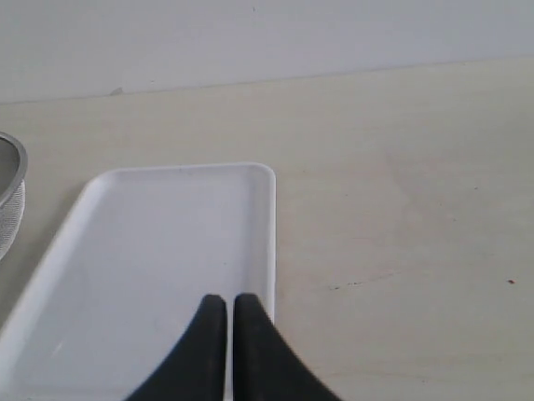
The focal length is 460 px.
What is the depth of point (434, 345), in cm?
28.7
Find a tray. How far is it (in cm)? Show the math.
Position in the image: (151, 269)
Edges: (27, 284), (275, 287)
Size in the image = √((275 − 27)² + (287 − 284)²) = 248 px
True size ≈ 19.1 cm
Depth = focal length × true size / size in the image = 460 × 19.1 / 248 = 35.4 cm
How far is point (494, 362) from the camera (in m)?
0.275
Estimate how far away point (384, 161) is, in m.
0.449
